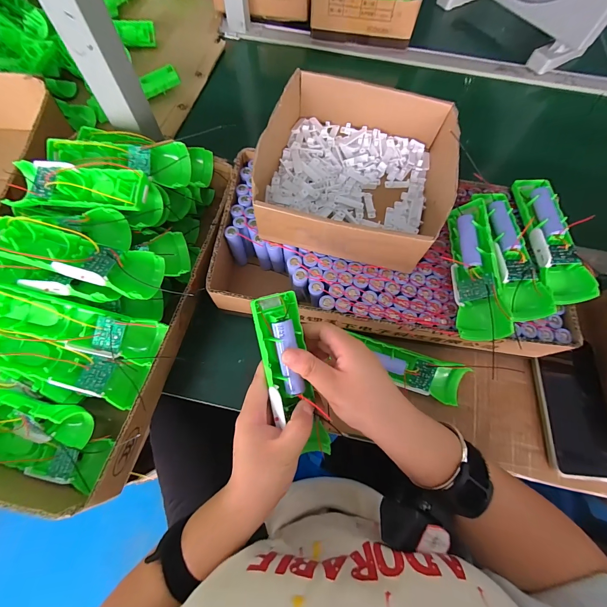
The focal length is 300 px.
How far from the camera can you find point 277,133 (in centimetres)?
36.3

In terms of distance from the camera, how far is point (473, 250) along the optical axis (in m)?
0.33

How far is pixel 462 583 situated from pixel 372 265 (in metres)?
0.28

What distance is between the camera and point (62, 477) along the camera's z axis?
1.018 ft

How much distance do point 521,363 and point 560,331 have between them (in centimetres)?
7.6

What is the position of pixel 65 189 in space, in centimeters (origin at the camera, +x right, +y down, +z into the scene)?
(-25.4, -12.2, 32.4)

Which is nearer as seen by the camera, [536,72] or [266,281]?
[266,281]

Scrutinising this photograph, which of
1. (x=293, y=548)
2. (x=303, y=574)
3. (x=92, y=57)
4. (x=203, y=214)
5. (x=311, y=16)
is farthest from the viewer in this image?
(x=311, y=16)

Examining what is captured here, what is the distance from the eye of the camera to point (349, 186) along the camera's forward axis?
38.1 cm

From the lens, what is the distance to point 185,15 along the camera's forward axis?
68.0 cm

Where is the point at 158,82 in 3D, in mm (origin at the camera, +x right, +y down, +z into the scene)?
(-264, -402, 552)

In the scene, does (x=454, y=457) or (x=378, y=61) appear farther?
(x=378, y=61)

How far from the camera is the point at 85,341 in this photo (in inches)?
12.18

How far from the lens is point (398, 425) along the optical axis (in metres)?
0.24

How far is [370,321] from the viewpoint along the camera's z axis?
1.113 feet

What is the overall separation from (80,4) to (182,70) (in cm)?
37.9

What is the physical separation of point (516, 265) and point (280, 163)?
297 millimetres

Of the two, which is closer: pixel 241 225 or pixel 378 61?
pixel 241 225

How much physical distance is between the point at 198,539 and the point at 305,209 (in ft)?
1.10

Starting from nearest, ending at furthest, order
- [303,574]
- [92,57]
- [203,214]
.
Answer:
[303,574] < [92,57] < [203,214]

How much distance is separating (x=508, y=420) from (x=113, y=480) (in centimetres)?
44.6

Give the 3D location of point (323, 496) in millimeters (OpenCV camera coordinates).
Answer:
(25, 240, 379)

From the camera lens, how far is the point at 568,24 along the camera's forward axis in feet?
1.91
